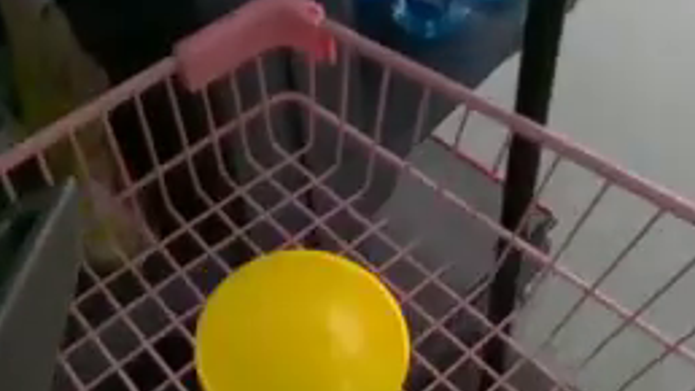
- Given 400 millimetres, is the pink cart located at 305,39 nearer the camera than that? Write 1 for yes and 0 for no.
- 0
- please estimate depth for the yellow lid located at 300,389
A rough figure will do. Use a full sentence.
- The yellow lid located at 300,389 is at a depth of 287 millimetres.
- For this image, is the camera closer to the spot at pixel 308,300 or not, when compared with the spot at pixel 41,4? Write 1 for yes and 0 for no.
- 1
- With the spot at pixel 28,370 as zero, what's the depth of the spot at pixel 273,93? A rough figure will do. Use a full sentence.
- From the viewpoint, the spot at pixel 273,93 is farther than the spot at pixel 28,370 by approximately 461 millimetres.
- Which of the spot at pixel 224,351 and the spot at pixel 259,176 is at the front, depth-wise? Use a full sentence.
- In this photo, of the spot at pixel 224,351 and the spot at pixel 259,176, the one closer to the camera is the spot at pixel 224,351.
